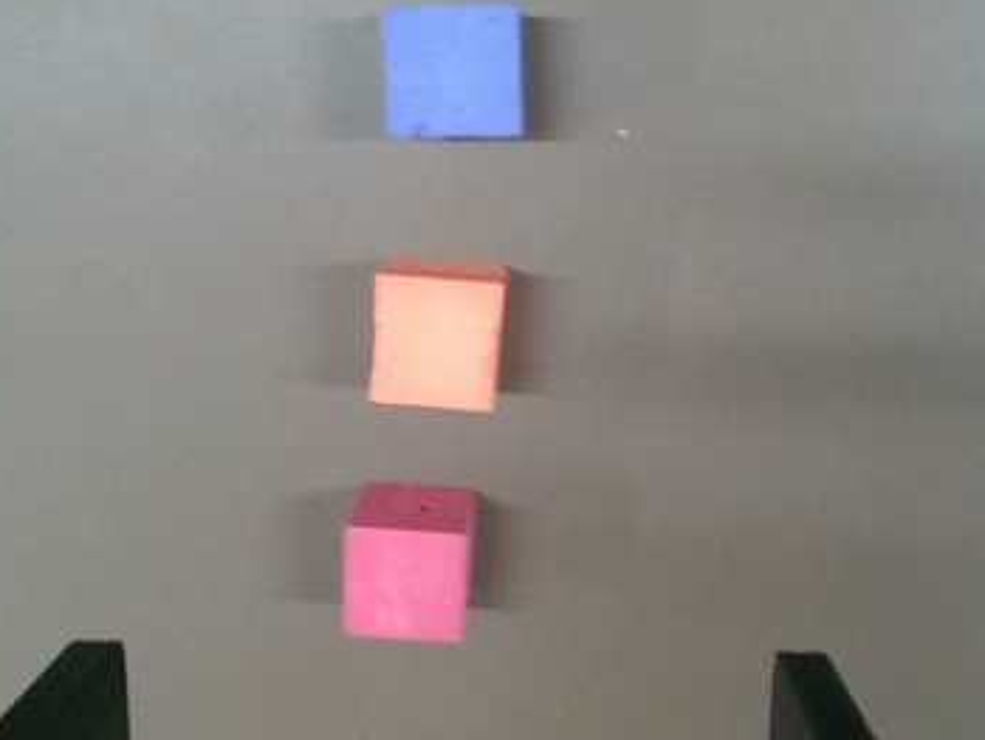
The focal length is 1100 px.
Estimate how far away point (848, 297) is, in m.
0.568
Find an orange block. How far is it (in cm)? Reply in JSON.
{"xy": [438, 309], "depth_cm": 51.4}
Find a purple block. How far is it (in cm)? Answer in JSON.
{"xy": [450, 55], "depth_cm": 49.3}
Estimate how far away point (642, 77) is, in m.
0.549
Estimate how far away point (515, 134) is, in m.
0.500
